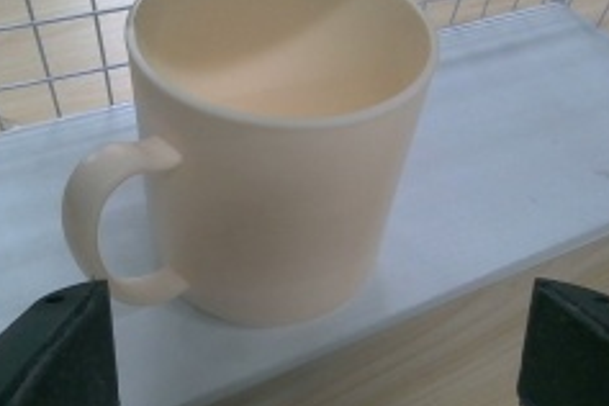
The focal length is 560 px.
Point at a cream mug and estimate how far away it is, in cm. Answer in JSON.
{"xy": [283, 150], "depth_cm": 12.7}
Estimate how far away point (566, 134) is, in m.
0.277
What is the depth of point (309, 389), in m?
0.202
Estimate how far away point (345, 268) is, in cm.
18.0
